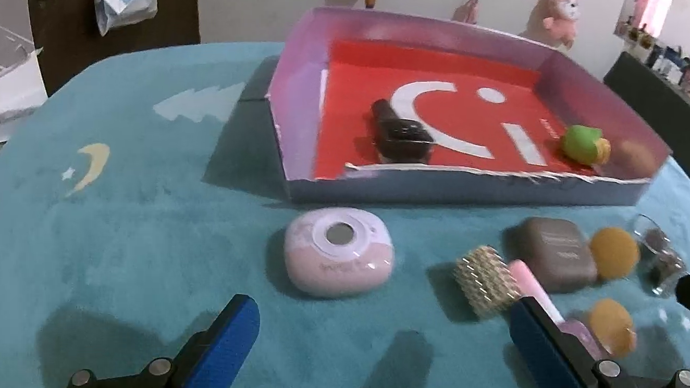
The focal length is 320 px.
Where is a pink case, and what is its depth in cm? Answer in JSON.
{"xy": [340, 253], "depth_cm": 13.8}
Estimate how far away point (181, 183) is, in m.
0.181
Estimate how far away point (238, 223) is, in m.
0.168
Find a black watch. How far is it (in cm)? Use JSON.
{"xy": [401, 133], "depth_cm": 20.6}
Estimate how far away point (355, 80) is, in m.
0.304
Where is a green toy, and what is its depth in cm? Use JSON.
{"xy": [583, 143], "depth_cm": 24.4}
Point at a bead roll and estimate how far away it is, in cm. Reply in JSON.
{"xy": [487, 286], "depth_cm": 14.1}
